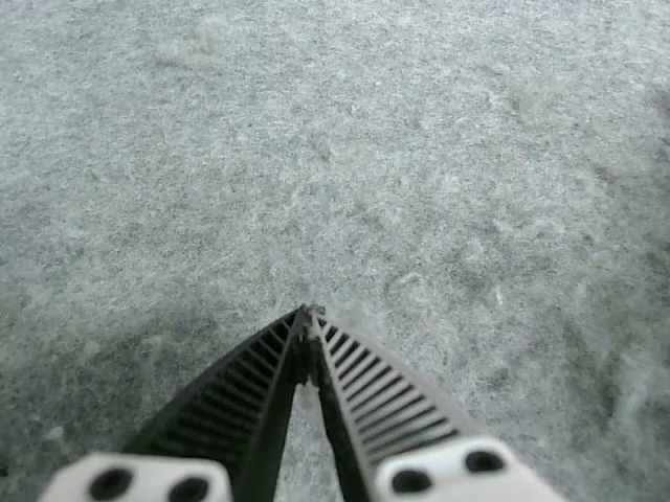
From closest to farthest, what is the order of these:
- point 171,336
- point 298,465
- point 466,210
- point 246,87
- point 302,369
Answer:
point 302,369 < point 298,465 < point 171,336 < point 466,210 < point 246,87

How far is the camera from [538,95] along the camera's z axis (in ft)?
0.927

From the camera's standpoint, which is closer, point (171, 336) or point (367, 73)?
point (171, 336)

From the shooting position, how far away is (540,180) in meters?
0.245

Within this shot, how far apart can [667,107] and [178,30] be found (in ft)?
0.991

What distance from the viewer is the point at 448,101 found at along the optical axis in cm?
27.3

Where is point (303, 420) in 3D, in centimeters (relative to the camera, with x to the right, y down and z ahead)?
(-1.2, 6.2, 17.2)

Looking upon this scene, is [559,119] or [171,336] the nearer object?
[171,336]

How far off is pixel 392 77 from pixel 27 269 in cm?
21.3

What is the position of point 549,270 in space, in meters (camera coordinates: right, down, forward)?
(0.097, 0.008, 0.215)

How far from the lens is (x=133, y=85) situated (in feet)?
0.855

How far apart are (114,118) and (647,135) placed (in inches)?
11.61

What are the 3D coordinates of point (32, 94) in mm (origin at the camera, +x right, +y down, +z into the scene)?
(-161, -84, 252)

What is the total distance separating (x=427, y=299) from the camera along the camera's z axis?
0.202 metres

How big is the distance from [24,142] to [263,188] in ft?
0.396

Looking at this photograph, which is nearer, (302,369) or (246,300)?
(302,369)

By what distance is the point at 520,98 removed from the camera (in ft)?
0.919

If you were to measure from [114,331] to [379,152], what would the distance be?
151 mm

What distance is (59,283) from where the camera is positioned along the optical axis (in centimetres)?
19.4

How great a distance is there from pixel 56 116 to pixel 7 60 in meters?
0.061

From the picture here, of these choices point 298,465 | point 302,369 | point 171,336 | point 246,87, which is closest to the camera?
point 302,369

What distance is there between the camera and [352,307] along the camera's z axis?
0.197m

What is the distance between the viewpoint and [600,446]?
176 mm
